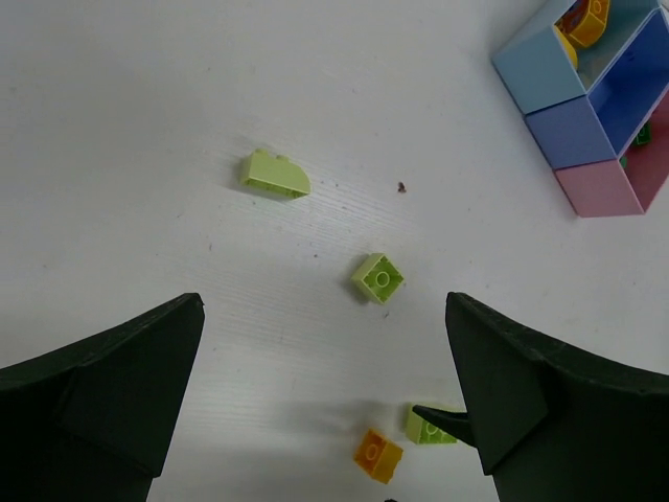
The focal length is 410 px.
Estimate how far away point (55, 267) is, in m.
0.261
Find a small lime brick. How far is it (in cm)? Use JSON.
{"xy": [377, 277], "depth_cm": 35.4}
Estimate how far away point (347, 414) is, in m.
0.357
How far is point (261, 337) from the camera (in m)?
0.322
